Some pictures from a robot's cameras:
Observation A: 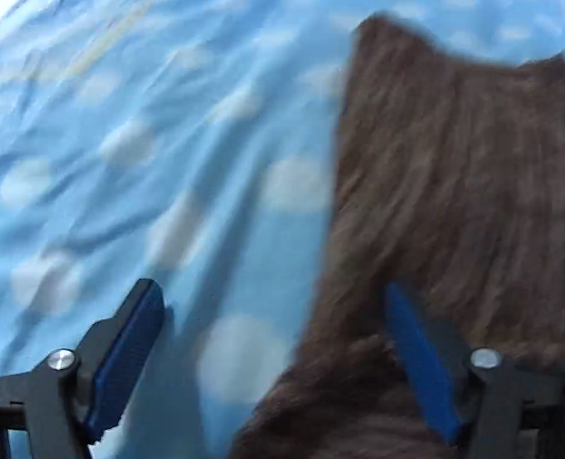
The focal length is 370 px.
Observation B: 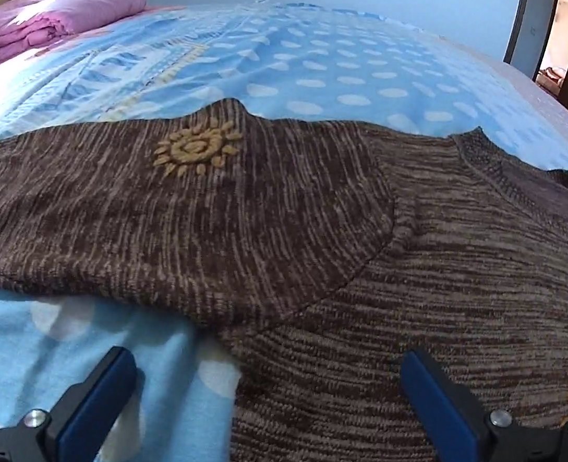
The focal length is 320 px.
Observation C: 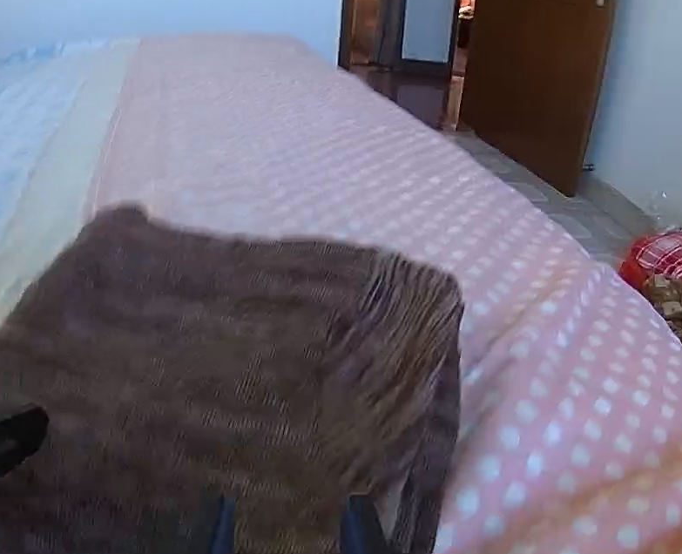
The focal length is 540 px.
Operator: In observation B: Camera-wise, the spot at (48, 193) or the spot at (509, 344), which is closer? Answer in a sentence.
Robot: The spot at (509, 344) is closer to the camera.
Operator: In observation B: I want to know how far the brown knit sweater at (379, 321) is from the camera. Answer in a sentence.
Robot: That's 119 mm.
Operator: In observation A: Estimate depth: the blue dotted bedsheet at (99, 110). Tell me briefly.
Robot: Close to 164 mm.
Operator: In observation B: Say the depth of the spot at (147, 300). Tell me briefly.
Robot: Roughly 106 mm from the viewpoint.
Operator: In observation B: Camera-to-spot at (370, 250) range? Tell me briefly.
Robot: Close to 144 mm.
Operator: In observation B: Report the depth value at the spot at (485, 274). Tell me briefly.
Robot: About 137 mm from the camera.
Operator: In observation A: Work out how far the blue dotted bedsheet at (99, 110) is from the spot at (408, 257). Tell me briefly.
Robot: Best guess: 157 mm.
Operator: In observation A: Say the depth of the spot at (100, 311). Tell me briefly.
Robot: Estimated at 112 mm.
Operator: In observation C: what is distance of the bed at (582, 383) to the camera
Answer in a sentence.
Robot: That's 260 mm.
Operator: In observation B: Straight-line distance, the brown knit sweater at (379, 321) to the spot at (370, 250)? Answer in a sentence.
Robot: They're about 36 mm apart.
